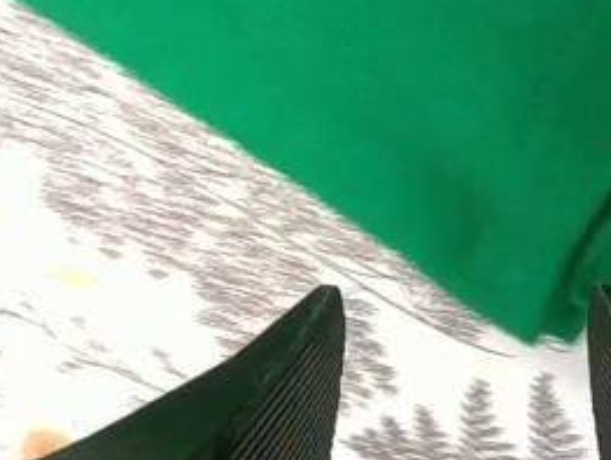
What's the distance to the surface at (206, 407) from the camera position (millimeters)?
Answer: 98 millimeters
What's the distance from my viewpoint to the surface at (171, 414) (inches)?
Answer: 3.8 inches
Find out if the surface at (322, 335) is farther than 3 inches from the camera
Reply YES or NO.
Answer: YES
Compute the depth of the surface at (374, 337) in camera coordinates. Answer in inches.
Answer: 9.3 inches
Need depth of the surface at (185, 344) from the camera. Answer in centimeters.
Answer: 27.2 centimeters
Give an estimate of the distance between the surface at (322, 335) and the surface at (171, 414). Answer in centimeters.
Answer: 3.6 centimeters
